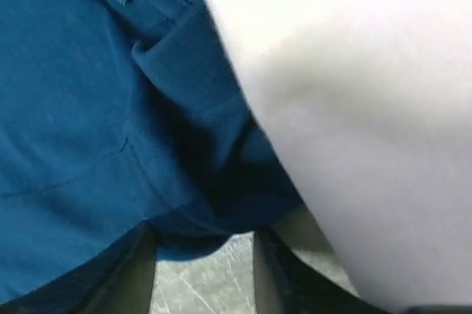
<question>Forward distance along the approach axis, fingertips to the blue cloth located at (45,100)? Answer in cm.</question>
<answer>4.3 cm.</answer>
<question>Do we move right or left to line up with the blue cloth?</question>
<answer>Left.</answer>
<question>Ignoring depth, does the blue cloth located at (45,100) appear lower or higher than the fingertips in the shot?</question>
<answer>Higher.</answer>
